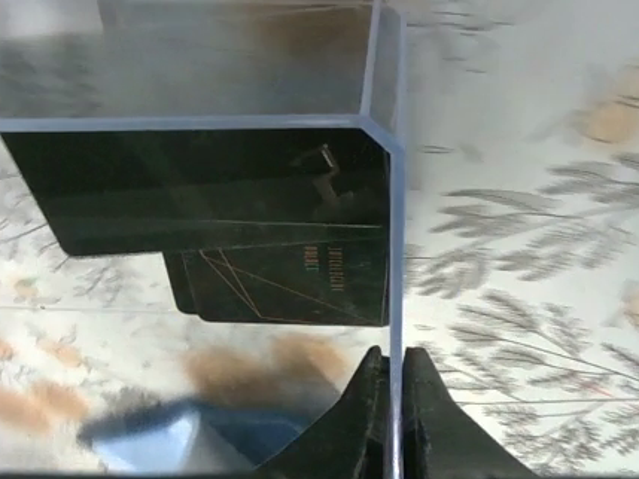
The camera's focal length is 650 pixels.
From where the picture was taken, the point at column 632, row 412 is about 202 mm away.
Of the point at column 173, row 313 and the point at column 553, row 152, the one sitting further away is the point at column 173, row 313.
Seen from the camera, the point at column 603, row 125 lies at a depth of 146 mm.
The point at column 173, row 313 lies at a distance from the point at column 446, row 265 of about 108 mm.
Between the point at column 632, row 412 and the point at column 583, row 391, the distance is 19 mm.
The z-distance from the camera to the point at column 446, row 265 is 188 mm.
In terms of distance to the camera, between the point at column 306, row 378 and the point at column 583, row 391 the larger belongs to the point at column 306, row 378.
